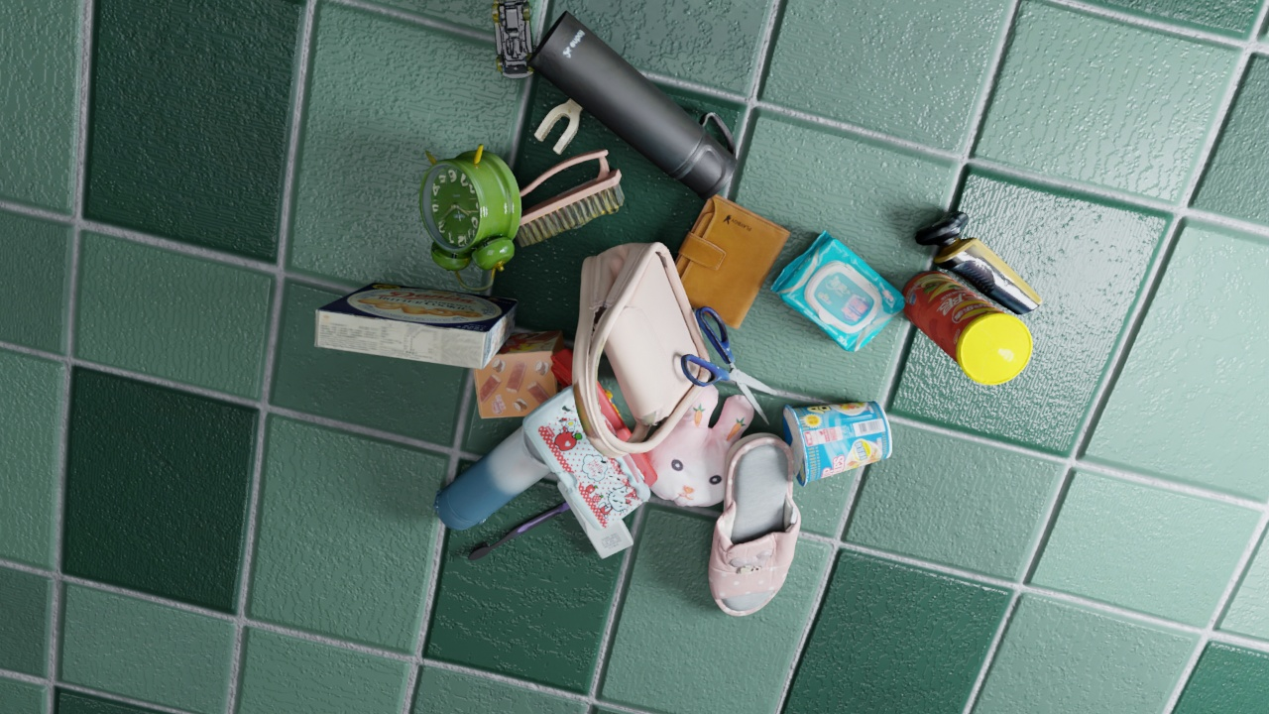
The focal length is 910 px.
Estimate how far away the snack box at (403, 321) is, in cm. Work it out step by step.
Edges: (316, 309), (508, 336)
Physical size across the line of sight ≈ 21.6 cm
Apparent size = √((508 − 316)² + (336 − 309)²) = 194 px
Depth = focal length × physical size ÷ apparent size = 910 × 21.6 ÷ 194 = 101.3 cm
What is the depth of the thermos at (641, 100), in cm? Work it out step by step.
Edges: (541, 42), (733, 176)
Physical size across the line of sight ≈ 25.3 cm
Apparent size = √((733 − 541)² + (176 − 42)²) = 234 px
Depth = focal length × physical size ÷ apparent size = 910 × 25.3 ÷ 234 = 98.4 cm
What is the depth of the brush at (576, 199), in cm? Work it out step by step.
Edges: (519, 219), (621, 176)
Physical size across the line of sight ≈ 12.5 cm
Apparent size = √((621 − 519)² + (219 − 176)²) = 111 px
Depth = focal length × physical size ÷ apparent size = 910 × 12.5 ÷ 111 = 102.5 cm
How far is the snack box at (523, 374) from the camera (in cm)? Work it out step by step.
Edges: (473, 379), (556, 380)
Physical size across the line of sight ≈ 9.8 cm
Apparent size = √((556 − 473)² + (380 − 379)²) = 83 px
Depth = focal length × physical size ÷ apparent size = 910 × 9.8 ÷ 83 = 107.4 cm
